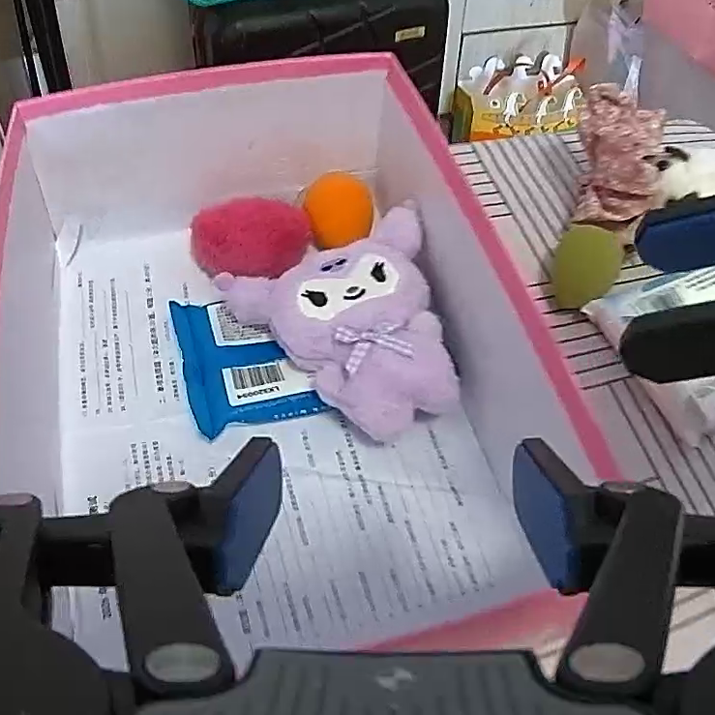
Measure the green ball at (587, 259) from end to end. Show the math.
Actual size ≈ 5.1 cm
Opposite edges: (577, 310), (594, 224)
Size in pixels = √((594 - 577)² + (310 - 224)²) = 88 px
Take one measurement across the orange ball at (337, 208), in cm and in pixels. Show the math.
Actual size ≈ 4.0 cm
Opposite edges: (309, 219), (374, 195)
Size in pixels = √((374 - 309)² + (219 - 195)²) = 69 px
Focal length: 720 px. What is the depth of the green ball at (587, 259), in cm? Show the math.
Distance = focal length · actual size / size in pixels = 720 · 5.1 / 88 = 41.7 cm
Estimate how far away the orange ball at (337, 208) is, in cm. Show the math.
Distance = focal length · actual size / size in pixels = 720 · 4.0 / 69 = 41.7 cm
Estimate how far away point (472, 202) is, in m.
0.30
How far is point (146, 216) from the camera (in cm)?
40.2
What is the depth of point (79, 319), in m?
0.37
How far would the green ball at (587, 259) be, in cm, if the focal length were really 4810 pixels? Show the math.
Distance = focal length · actual size / size in pixels = 4810 · 5.1 / 88 = 278.8 cm
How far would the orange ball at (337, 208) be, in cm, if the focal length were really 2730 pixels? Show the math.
Distance = focal length · actual size / size in pixels = 2730 · 4.0 / 69 = 158.3 cm
